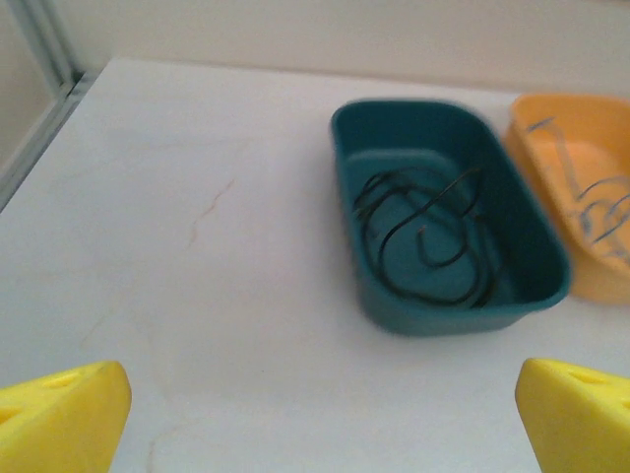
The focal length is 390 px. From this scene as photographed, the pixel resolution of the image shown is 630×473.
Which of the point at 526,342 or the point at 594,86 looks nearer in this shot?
the point at 526,342

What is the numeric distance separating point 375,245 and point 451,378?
0.425 ft

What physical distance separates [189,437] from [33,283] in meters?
0.18

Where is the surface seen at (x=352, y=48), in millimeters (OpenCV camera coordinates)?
(50, -250, 515)

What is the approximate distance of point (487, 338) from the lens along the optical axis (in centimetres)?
31.6

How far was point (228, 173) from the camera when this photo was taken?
16.07 inches

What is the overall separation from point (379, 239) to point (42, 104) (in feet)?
1.56

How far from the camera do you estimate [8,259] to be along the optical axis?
326 millimetres

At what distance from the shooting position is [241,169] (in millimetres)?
413

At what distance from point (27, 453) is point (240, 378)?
0.751ft

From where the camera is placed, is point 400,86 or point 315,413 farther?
point 400,86

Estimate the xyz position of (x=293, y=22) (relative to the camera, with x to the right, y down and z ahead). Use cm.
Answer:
(-2.8, -27.2, 48.9)

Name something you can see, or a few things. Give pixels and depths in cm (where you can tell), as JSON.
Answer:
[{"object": "black cable", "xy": [419, 243]}, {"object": "orange tub", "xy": [591, 281], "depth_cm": 31.5}, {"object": "blue-grey cable", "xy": [586, 225]}, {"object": "teal tub", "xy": [443, 310]}]

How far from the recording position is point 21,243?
0.34 metres

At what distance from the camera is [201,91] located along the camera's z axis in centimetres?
49.5

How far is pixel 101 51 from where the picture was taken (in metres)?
0.52

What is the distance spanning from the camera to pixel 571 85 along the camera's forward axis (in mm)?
551

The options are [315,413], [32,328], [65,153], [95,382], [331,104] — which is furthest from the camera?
[331,104]
